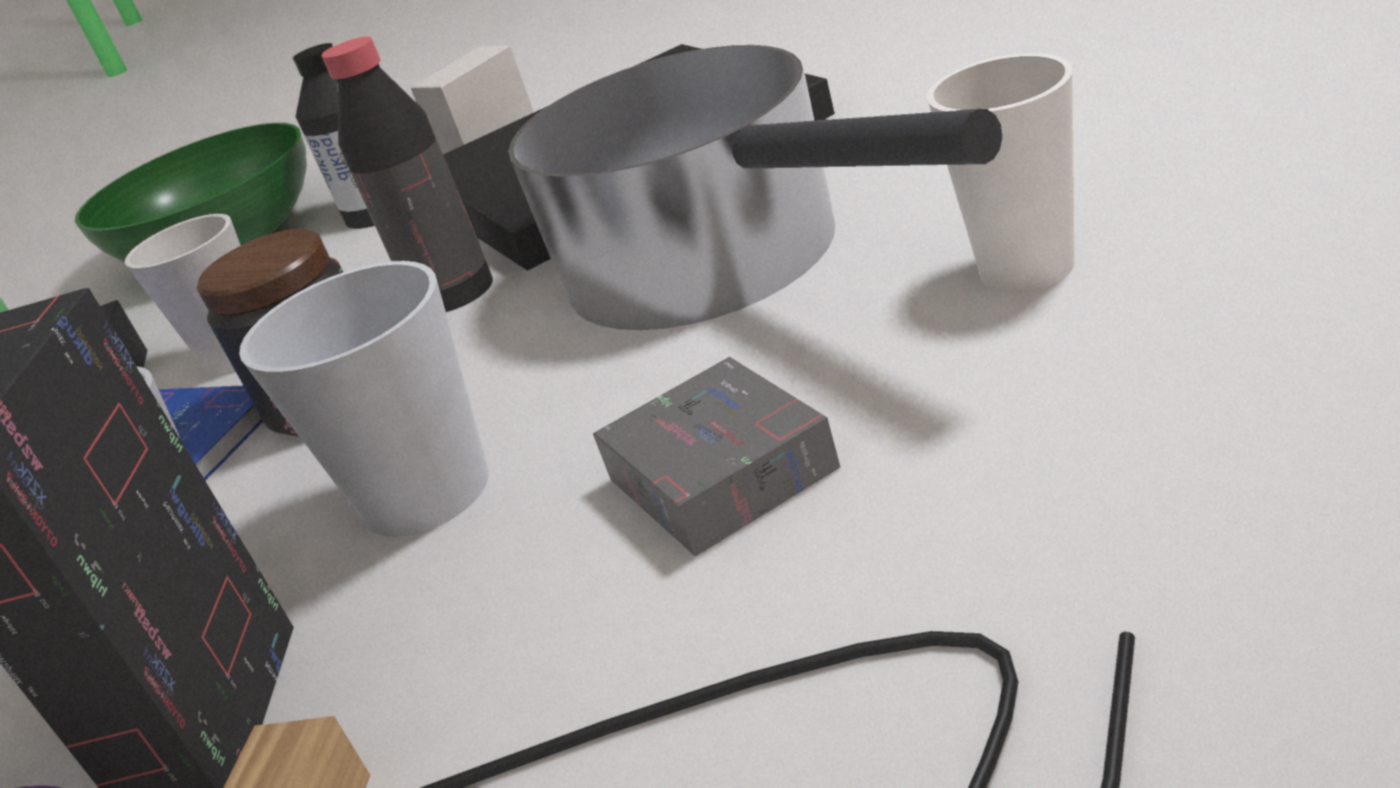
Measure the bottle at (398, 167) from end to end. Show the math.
Physical size ≈ 16.8 cm
Edge pixels: (343, 42), (461, 306)
Size in the image = √((461 - 343)² + (306 - 42)²) = 289 px
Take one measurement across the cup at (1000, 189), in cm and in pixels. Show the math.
Physical size ≈ 11.2 cm
Edge pixels: (999, 57), (1002, 291)
Size in the image = √((1002 - 999)² + (291 - 57)²) = 234 px
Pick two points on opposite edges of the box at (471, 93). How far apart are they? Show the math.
Physical size ≈ 5.9 cm
Edge pixels: (456, 60), (489, 131)
Size in the image = √((489 - 456)² + (131 - 60)²) = 78 px
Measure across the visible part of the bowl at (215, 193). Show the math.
Physical size ≈ 16.4 cm
Edge pixels: (86, 237), (306, 163)
Size in the image = √((306 - 86)² + (237 - 163)²) = 232 px
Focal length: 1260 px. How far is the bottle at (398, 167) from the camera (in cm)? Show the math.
Depth = focal length · physical size / size in the image = 1260 · 16.8 / 289 = 73.2 cm
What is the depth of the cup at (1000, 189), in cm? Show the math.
Depth = focal length · physical size / size in the image = 1260 · 11.2 / 234 = 60.3 cm
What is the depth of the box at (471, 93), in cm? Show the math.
Depth = focal length · physical size / size in the image = 1260 · 5.9 / 78 = 95.3 cm
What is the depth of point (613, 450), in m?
0.545
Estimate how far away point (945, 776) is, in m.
0.391
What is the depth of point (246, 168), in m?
1.047
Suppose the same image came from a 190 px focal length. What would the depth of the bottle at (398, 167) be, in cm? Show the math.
Depth = focal length · physical size / size in the image = 190 · 16.8 / 289 = 11.0 cm
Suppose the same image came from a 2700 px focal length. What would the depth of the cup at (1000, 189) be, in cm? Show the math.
Depth = focal length · physical size / size in the image = 2700 · 11.2 / 234 = 129.2 cm
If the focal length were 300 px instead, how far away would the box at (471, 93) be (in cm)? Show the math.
Depth = focal length · physical size / size in the image = 300 · 5.9 / 78 = 22.7 cm
